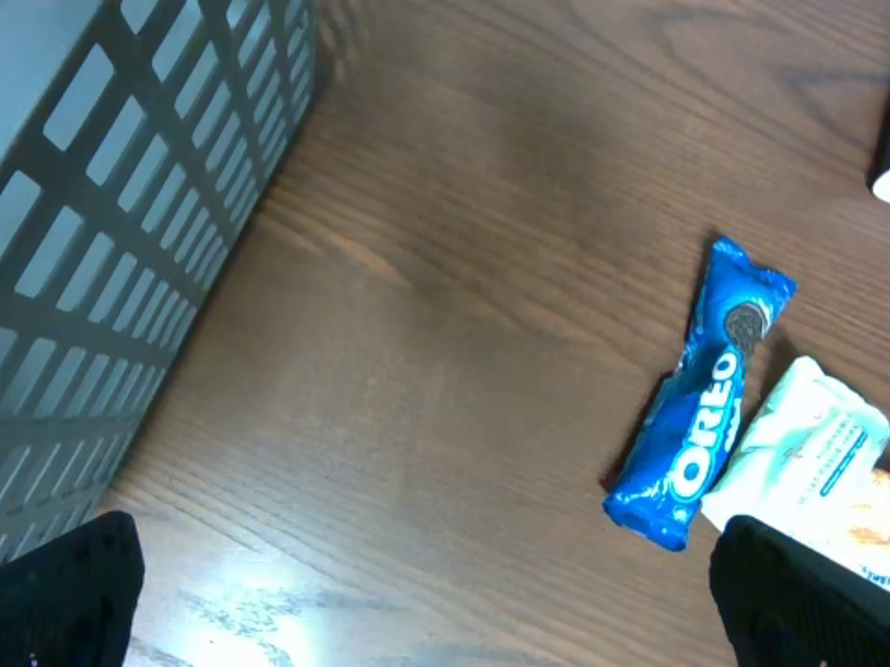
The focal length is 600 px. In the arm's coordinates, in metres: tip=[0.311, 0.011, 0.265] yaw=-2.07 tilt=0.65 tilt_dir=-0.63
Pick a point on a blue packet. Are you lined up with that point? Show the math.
Blue packet: pixel (685, 441)
Where the gripper would land if lowered straight down: (374, 475)
Gap right in the image ≈ 0.174 m
Gap up in the image ≈ 0.021 m
Image right, in the arm's axes = (cos(yaw), sin(yaw)) = (cos(-2.07), sin(-2.07)) = (-0.479, -0.878)
Image up, in the arm's axes = (-sin(yaw), cos(yaw)) = (0.878, -0.479)
Move = gap right * image right + gap up * image up = 0.174 * (-0.479, -0.878) + 0.021 * (0.878, -0.479) = (-0.065, -0.163) m
Target = tip + move = (0.311, 0.011) + (-0.065, -0.163) = (0.246, -0.152) m
Distance to move = sqrt((-0.065)^2 + (-0.163)^2) = 0.175 m
Lined up (within 0.02 m)? 0.175 >= 0.02, so no
